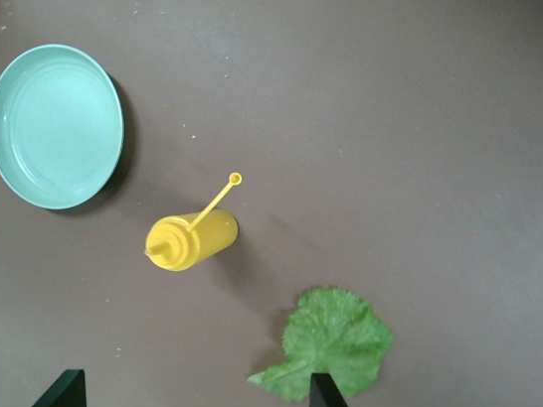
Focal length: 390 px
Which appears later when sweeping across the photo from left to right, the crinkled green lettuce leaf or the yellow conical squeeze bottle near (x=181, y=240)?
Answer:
the crinkled green lettuce leaf
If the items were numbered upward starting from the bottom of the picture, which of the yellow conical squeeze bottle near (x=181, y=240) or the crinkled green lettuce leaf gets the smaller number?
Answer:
the crinkled green lettuce leaf
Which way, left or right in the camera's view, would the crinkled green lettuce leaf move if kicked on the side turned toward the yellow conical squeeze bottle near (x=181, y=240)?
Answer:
right
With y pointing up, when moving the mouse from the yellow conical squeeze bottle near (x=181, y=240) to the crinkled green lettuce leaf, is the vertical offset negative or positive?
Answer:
negative
